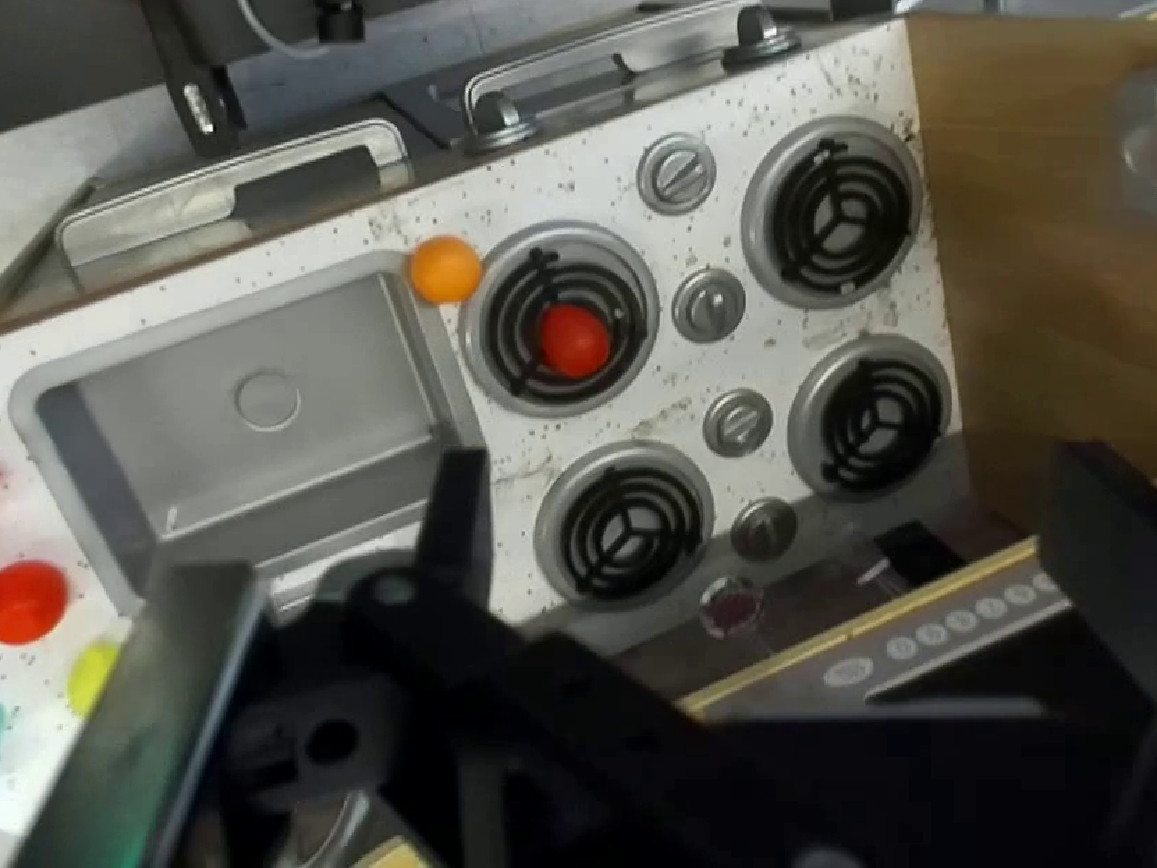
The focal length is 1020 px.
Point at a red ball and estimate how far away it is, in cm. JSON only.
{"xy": [575, 333], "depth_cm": 62.8}
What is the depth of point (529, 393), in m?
0.658
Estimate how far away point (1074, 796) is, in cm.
8.6
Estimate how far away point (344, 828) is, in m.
0.513
